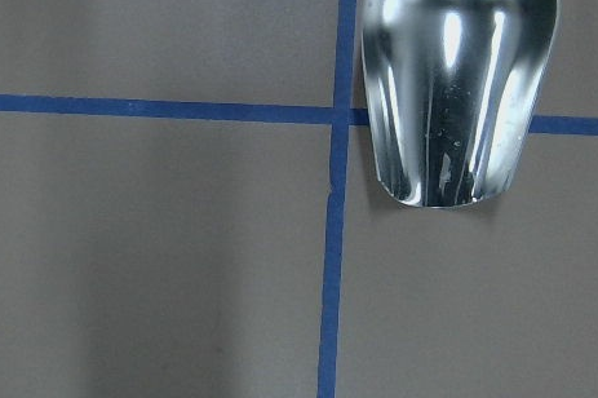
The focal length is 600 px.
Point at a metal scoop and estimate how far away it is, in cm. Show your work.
Position in the image: (461, 58)
Edges: (362, 49), (550, 49)
Size in pixels = 550 - 362 = 188 px
Physical size ≈ 9.6 cm
Distance = focal length * physical size / size in pixels = 600 * 9.6 / 188 = 30.6 cm
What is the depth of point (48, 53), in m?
0.36
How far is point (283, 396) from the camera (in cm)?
34.3
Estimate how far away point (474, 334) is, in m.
0.34
